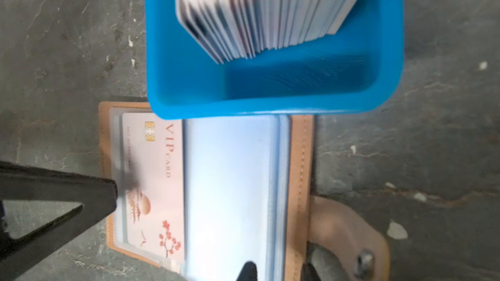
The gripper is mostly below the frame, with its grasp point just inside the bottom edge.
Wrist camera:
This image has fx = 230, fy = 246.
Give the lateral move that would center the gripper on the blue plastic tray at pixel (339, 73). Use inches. From here, 1.0 in right.
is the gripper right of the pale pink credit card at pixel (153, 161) yes
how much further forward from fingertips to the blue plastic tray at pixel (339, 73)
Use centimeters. Estimated 4.4 cm.
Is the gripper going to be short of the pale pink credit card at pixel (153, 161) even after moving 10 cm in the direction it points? no
